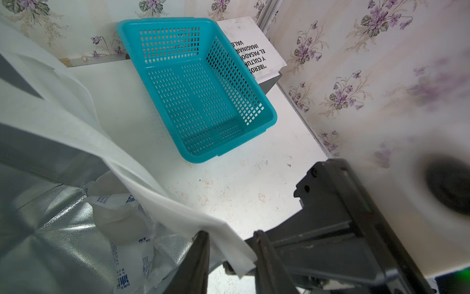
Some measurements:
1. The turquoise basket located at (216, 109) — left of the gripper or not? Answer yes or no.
Yes.
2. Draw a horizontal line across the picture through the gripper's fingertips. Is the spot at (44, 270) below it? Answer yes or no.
Yes.
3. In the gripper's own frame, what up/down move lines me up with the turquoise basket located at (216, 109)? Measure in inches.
Down: 1.8 inches.
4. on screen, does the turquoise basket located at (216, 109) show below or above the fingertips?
Above.
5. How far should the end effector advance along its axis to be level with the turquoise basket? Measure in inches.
About 16.4 inches.
